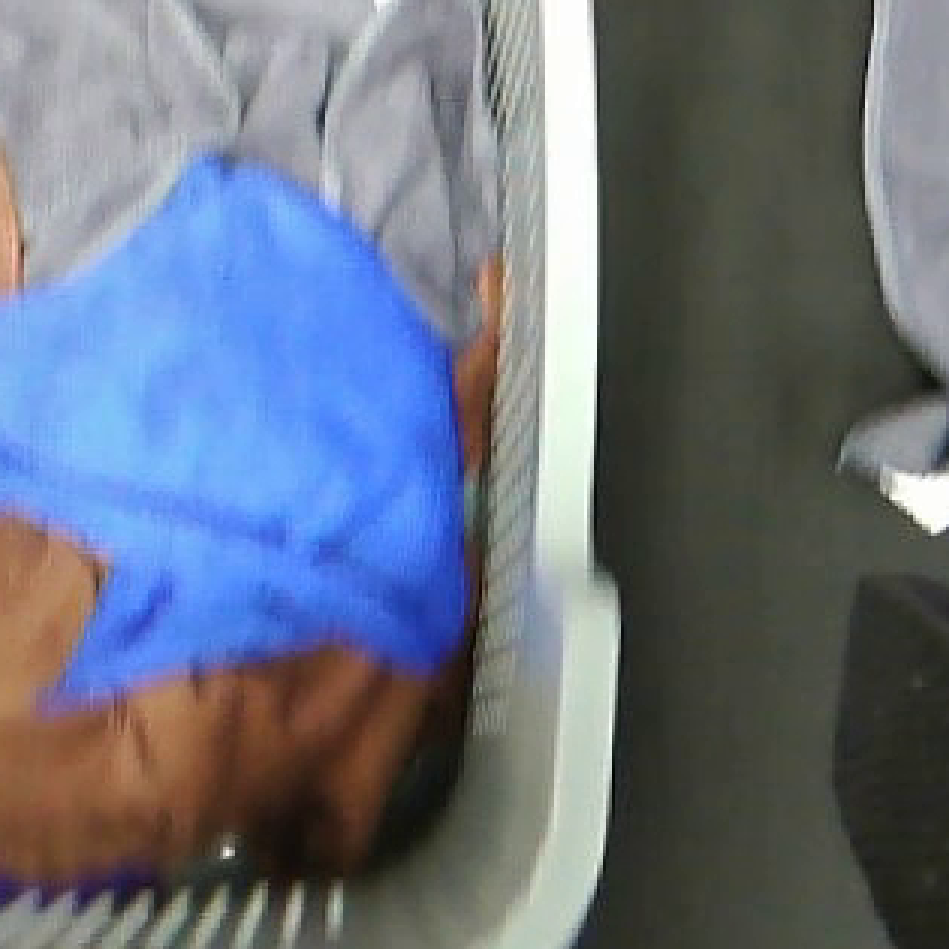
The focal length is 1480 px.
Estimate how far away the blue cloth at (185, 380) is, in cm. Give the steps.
Real size ≈ 13.7 cm
Endpoints: (169, 194), (210, 668)
Apparent size = √((210 - 169)² + (668 - 194)²) = 476 px
Depth = focal length · real size / apparent size = 1480 · 13.7 / 476 = 42.6 cm
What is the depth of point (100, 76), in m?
0.440
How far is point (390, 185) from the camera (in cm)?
42.9
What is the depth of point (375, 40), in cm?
44.4
